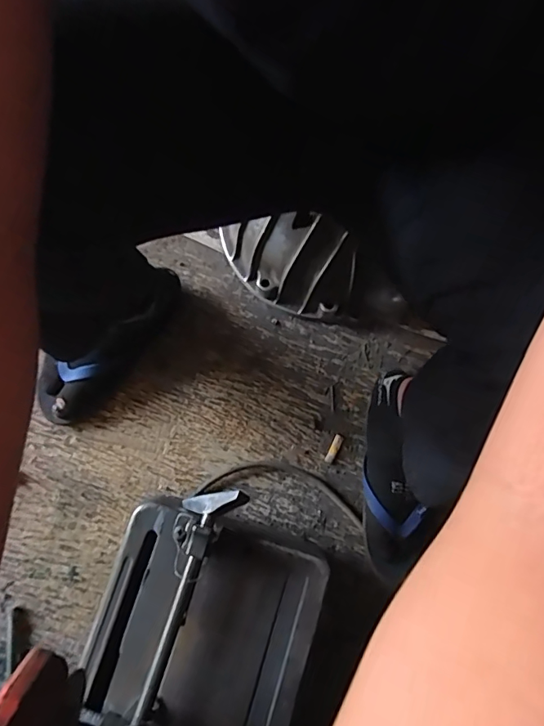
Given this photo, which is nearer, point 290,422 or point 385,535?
point 385,535

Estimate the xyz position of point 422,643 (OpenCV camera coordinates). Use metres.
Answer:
(0.043, 0.079, 0.135)

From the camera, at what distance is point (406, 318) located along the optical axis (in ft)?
2.37

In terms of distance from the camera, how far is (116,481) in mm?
655

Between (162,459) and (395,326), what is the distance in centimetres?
39.3

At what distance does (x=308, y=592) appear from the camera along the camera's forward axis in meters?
0.57

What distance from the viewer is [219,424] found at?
2.234 feet

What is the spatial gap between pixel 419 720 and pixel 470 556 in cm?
4.4

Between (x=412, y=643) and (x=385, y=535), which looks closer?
(x=412, y=643)

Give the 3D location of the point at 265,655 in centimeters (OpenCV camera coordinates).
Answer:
(-0.8, 34.1, 55.7)

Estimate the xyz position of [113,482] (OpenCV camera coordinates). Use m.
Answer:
(-0.216, 0.164, 0.654)

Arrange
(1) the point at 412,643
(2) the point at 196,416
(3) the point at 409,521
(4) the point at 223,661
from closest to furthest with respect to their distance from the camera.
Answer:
(1) the point at 412,643 < (4) the point at 223,661 < (3) the point at 409,521 < (2) the point at 196,416

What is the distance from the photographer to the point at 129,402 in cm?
68.0

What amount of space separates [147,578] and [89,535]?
0.12 metres

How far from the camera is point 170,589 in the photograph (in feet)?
1.85

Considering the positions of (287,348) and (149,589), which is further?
(287,348)

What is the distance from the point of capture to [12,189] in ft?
0.72

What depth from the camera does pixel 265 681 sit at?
0.55 meters

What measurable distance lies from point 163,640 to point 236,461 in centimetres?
23.2

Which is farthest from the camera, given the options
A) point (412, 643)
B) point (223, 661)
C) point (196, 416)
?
point (196, 416)

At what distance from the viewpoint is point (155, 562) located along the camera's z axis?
0.57 meters

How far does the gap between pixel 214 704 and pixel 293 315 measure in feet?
1.65

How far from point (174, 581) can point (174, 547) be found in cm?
3.9
